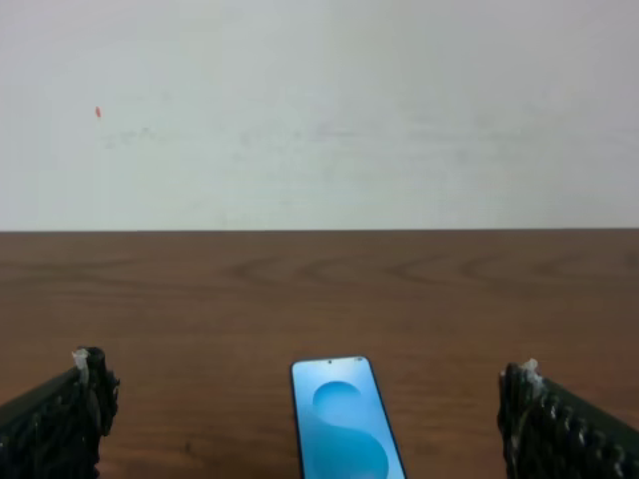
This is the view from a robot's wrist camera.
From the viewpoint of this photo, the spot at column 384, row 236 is 621 mm away.
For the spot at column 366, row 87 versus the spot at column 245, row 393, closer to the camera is the spot at column 245, row 393.
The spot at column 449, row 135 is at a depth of 573 mm.
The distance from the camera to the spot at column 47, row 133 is 527 mm.
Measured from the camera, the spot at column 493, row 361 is 424 mm away.
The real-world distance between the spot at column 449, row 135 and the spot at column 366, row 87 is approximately 130 mm.
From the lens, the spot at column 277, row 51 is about 504 mm away.
